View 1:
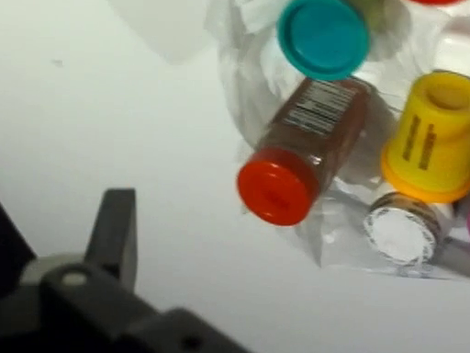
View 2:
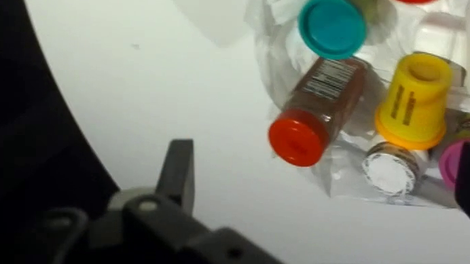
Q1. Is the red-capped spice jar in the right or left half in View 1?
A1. right

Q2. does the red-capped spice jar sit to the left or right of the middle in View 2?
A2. right

